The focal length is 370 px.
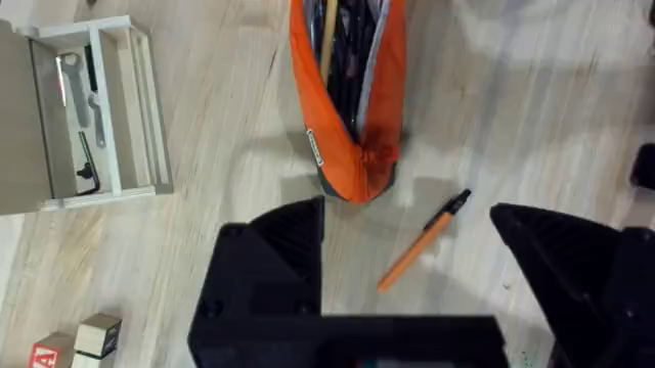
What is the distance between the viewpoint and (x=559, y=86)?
40.5 cm

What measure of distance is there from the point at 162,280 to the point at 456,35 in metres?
0.428

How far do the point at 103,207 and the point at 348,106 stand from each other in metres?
0.298

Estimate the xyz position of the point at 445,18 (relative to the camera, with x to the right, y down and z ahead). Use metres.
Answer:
(0.133, -0.185, 0.408)

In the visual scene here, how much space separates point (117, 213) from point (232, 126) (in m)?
0.165

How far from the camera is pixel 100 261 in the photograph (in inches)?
16.72

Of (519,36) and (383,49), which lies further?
(519,36)

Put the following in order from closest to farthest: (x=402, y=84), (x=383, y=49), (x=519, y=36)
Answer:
(x=383, y=49) → (x=402, y=84) → (x=519, y=36)

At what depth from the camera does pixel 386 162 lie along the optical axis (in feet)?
1.137

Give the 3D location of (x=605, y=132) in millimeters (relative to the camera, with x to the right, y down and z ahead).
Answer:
(306, -61, 405)

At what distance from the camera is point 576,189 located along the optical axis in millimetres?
407

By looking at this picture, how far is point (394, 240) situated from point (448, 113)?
0.152 metres

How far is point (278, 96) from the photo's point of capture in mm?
414

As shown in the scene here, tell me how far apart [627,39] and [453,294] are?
33.5cm

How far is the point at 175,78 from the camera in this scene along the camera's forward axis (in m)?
0.418

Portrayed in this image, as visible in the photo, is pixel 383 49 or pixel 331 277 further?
pixel 331 277

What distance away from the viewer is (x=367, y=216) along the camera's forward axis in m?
0.414

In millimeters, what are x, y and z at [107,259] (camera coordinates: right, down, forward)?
(-247, 81, 424)

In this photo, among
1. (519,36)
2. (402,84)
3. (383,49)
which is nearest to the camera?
(383,49)

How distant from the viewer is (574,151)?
0.406 meters

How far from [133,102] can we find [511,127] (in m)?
0.416

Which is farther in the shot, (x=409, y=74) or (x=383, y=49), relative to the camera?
(x=409, y=74)

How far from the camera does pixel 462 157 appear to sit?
1.344 feet
